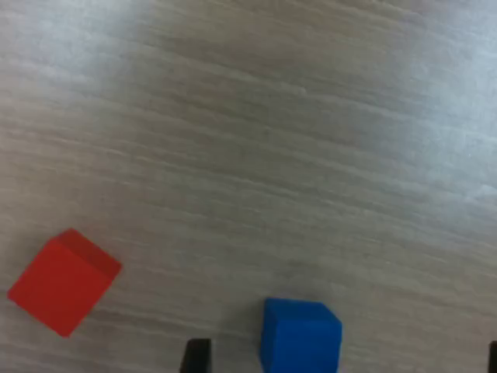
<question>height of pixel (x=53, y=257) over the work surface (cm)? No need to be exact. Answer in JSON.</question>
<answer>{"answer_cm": 3}</answer>
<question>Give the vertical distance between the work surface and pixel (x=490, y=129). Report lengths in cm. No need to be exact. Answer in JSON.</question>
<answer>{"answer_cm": 0}</answer>
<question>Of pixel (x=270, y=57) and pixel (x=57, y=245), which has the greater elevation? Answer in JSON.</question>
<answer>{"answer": "pixel (x=57, y=245)"}</answer>
